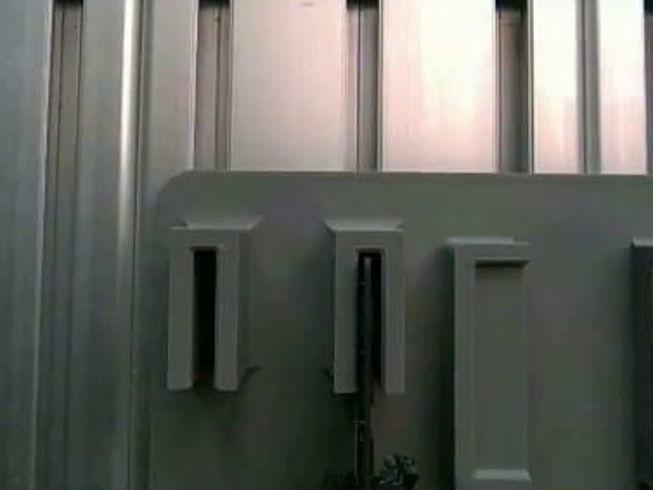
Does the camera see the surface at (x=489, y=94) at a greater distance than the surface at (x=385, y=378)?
yes
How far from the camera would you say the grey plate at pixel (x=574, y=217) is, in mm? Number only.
175
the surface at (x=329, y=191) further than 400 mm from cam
no
